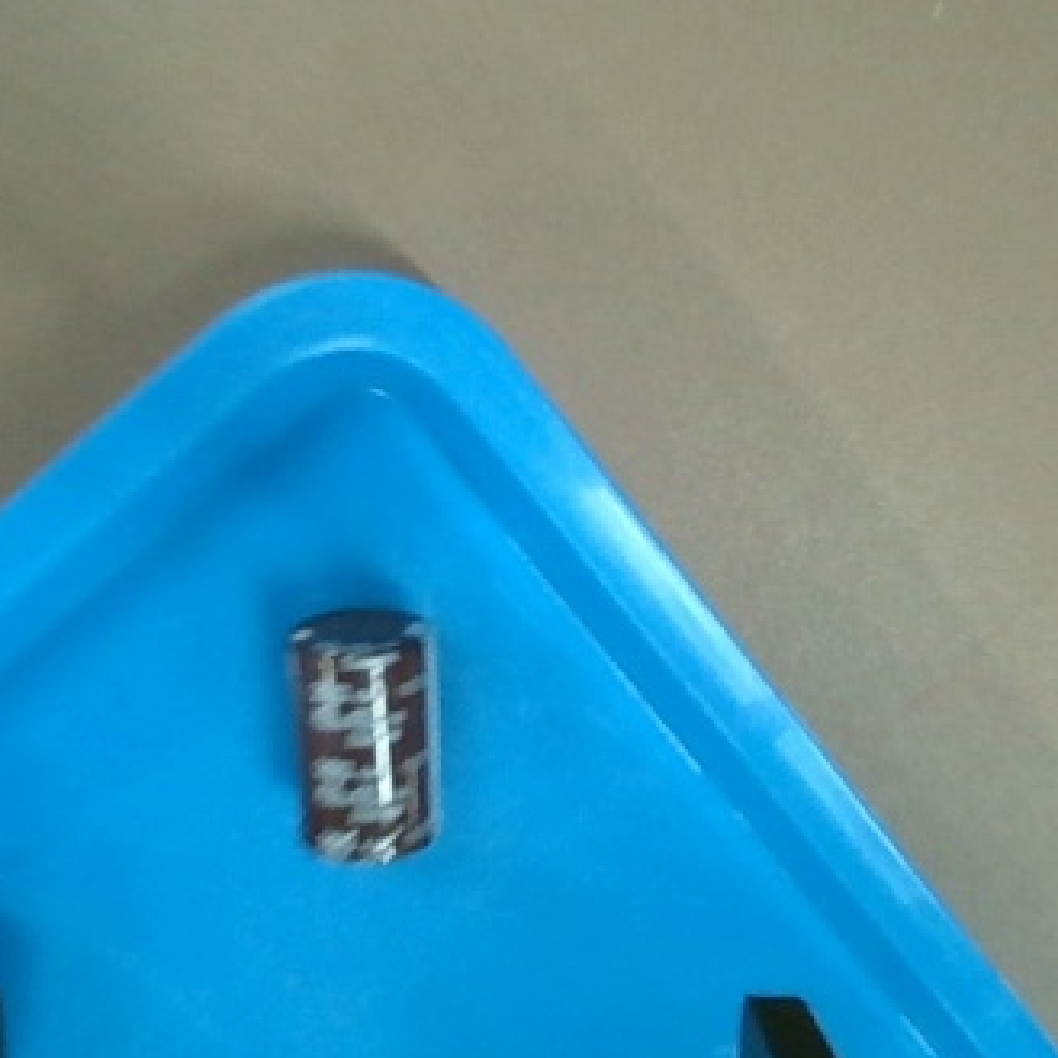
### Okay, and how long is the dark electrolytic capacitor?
5.3 centimeters

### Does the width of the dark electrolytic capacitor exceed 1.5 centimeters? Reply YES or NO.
YES

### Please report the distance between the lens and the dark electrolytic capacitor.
25.1 centimeters

